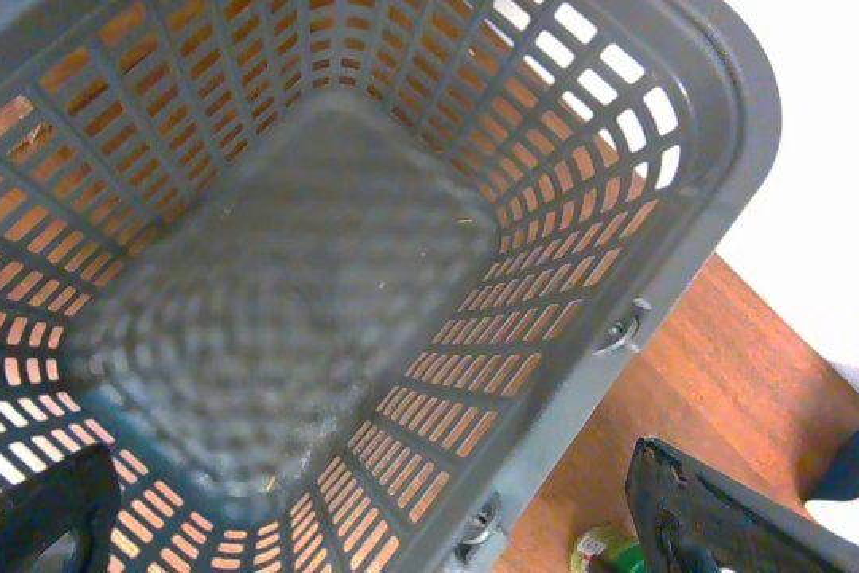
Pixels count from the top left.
Input: Compared with the jaws, is the grey basket seen at (694, 96) on the left or the right? Return JSON.
Output: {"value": "right"}
